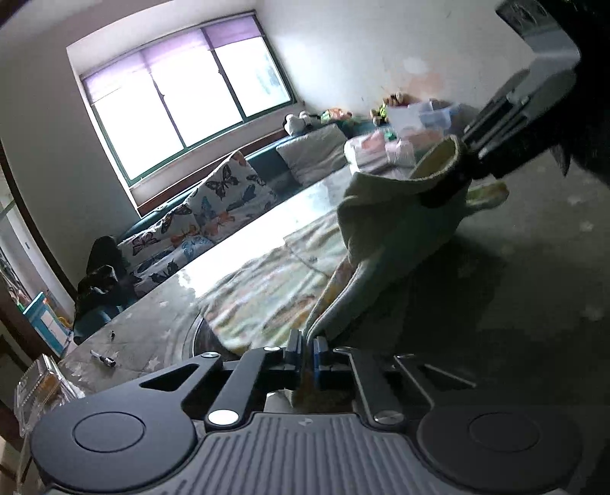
(1) For this image, is the surface at (x=91, y=179) less than 300 cm away from the camera?
A: Yes B: No
Solution: A: Yes
(2) What is the distance between the camera and the surface at (x=425, y=330)?
A: 21.6 cm B: 10.3 cm
Solution: A: 21.6 cm
(3) The surface at (x=255, y=385) — depth?
A: 14.0 cm B: 7.7 cm
Solution: B: 7.7 cm
(4) How far is the surface at (x=425, y=330) to the surface at (x=193, y=286)?
A: 27.9 cm B: 18.8 cm C: 41.5 cm D: 61.6 cm
Solution: C: 41.5 cm
(5) quick q: the surface at (x=106, y=343) under 70 cm from the cam?
A: No B: Yes
Solution: B: Yes
(6) camera to the surface at (x=189, y=139) distance pls
A: 549.2 cm B: 255.0 cm
Solution: B: 255.0 cm
